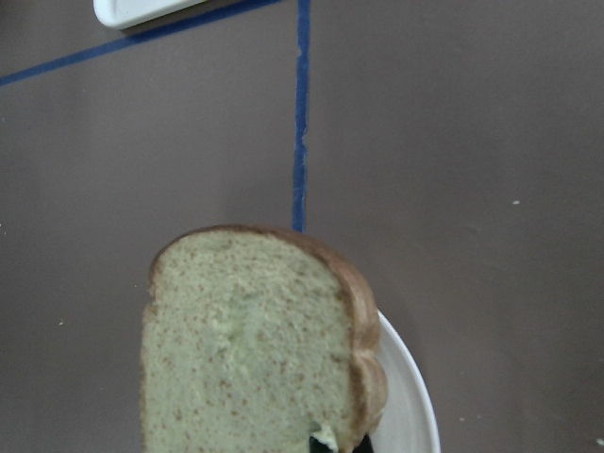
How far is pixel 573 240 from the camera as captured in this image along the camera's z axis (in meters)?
0.209

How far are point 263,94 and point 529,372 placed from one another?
0.230 m

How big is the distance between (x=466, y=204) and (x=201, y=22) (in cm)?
24.0

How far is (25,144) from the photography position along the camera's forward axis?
0.432 meters

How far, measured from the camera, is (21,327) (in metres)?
0.413

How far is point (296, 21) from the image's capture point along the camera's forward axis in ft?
0.959

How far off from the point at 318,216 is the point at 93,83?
257mm

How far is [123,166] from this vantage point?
0.362m

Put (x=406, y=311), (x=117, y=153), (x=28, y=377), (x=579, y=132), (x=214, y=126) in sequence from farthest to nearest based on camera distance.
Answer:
1. (x=28, y=377)
2. (x=117, y=153)
3. (x=214, y=126)
4. (x=406, y=311)
5. (x=579, y=132)

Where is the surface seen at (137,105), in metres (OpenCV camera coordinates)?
(-0.136, -0.099, 0.359)

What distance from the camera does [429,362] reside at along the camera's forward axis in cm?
23.5

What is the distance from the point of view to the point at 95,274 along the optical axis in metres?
0.369

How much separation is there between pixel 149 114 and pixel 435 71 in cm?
22.5

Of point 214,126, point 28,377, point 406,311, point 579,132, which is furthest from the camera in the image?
point 28,377

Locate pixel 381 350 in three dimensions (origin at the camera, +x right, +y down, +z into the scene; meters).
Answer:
(0.040, 0.065, 0.225)

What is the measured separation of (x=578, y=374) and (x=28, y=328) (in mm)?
437

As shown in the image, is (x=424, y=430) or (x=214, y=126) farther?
(x=214, y=126)

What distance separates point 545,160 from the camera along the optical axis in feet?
0.713

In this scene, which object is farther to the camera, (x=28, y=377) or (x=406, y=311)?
(x=28, y=377)

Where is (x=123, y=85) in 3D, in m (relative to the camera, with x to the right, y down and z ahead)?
(-0.153, -0.118, 0.370)

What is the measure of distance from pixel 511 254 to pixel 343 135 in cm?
11.7

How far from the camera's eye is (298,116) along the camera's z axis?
286mm

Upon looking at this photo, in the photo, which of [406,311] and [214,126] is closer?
[406,311]
